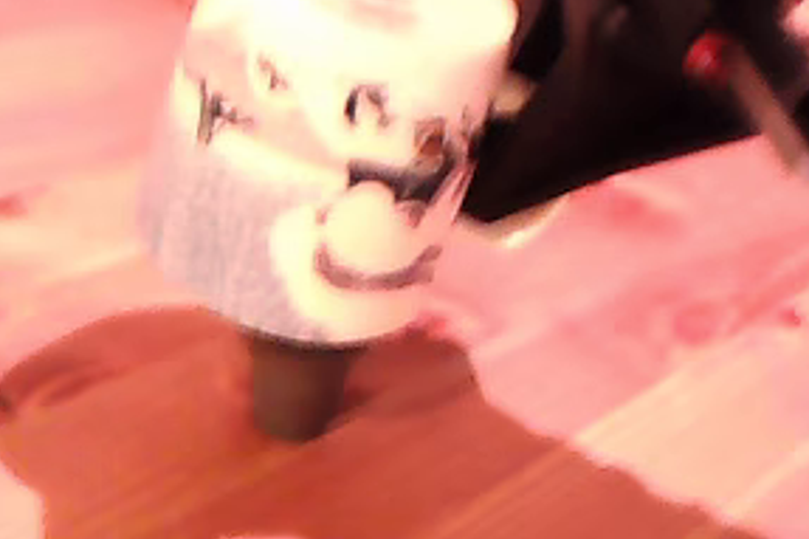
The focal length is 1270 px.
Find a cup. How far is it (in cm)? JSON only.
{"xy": [342, 60], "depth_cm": 27.4}
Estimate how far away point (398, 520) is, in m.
0.348
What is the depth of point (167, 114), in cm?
30.3
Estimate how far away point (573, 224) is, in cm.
50.0
